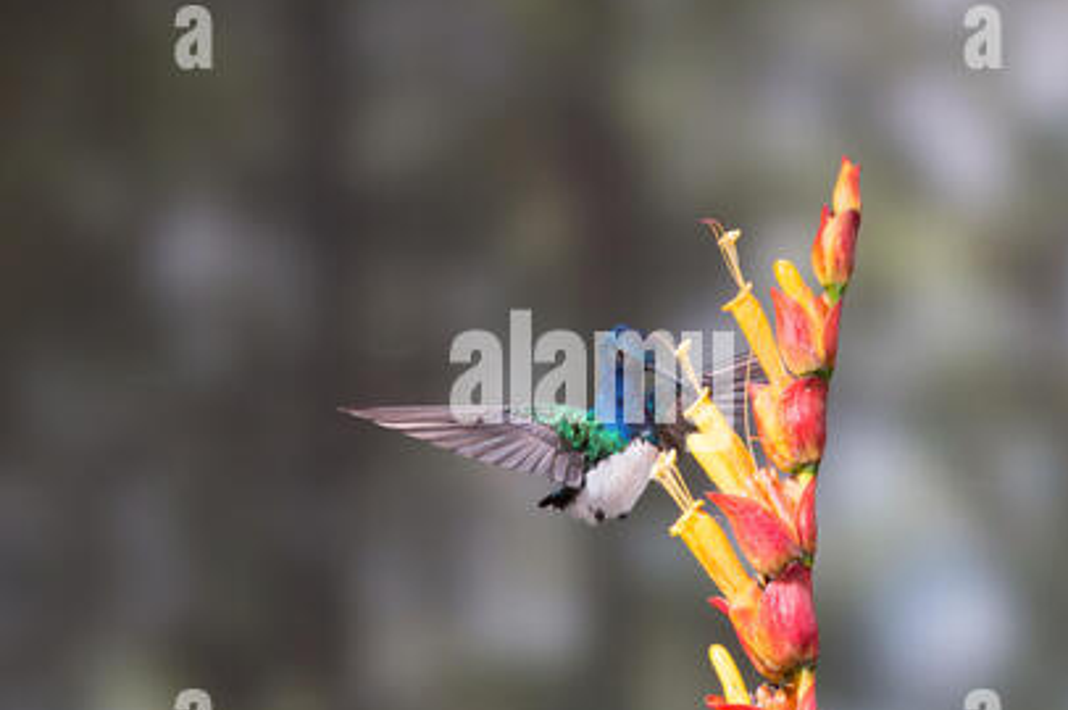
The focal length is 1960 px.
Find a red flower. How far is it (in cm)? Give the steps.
Position in the image: (837, 230)
Edge pixels: (827, 285), (850, 161)
Span in the image = sqrt((850 - 827)^2 + (285 - 161)^2) = 126 px
Real span ≈ 2.6 cm
Distance = focal length * real span / span in the image = 1960 * 2.6 / 126 = 40.4 cm
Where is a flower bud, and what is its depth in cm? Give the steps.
Position in the image: (777, 624)
Edge pixels: (777, 682), (790, 566)
Span in the image = sqrt((790 - 777)^2 + (682 - 566)^2) = 117 px
Real span ≈ 2.4 cm
Distance = focal length * real span / span in the image = 1960 * 2.4 / 117 = 40.2 cm
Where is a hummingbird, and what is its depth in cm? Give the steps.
Position in the image: (577, 437)
Edge pixels: (345, 411), (740, 411)
Span in the image = 740 - 345 = 395 px
Real span ≈ 11.3 cm
Distance = focal length * real span / span in the image = 1960 * 11.3 / 395 = 56.1 cm
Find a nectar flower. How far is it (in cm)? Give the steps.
Position in the image: (748, 308)
Edge pixels: (716, 222), (777, 382)
Span in the image = sqrt((777 - 716)^2 + (382 - 222)^2) = 171 px
Real span ≈ 3.7 cm
Distance = focal length * real span / span in the image = 1960 * 3.7 / 171 = 42.4 cm
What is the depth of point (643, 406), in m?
0.546
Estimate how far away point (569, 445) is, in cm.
56.8
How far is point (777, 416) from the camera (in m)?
0.402
